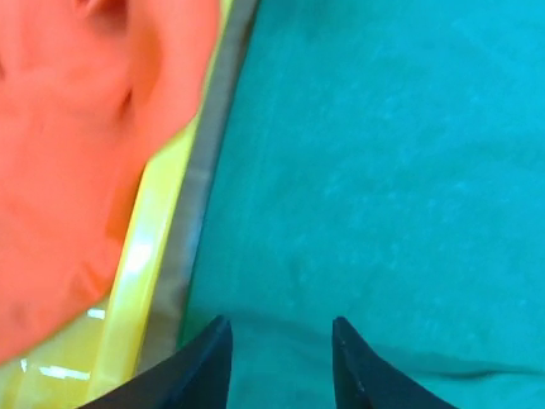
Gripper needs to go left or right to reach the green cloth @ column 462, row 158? Pretty sure it's right.
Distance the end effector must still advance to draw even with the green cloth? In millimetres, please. 111 mm more.
